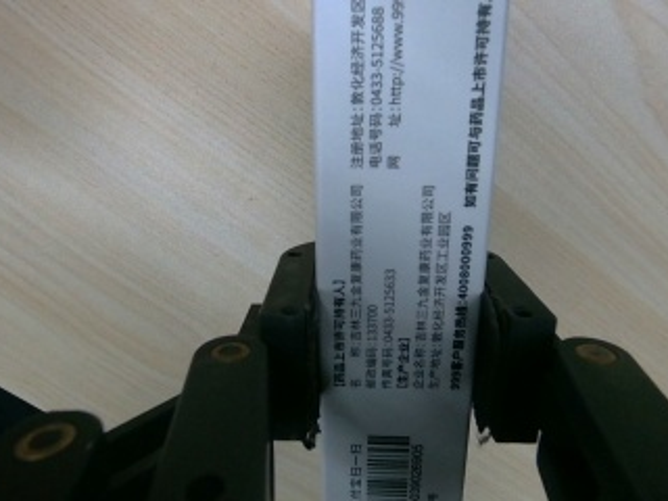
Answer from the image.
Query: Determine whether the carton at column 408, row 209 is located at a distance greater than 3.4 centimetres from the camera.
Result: Yes.
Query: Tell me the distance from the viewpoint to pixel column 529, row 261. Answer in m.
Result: Looks like 0.171 metres.
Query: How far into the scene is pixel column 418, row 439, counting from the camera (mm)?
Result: Estimated at 91 millimetres.
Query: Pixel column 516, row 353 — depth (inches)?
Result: The camera is 2.9 inches from pixel column 516, row 353.
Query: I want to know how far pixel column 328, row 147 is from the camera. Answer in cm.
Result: Depth: 7.6 centimetres.
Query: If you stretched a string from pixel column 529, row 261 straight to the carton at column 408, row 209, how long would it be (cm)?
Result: Estimated: 11.2 centimetres.
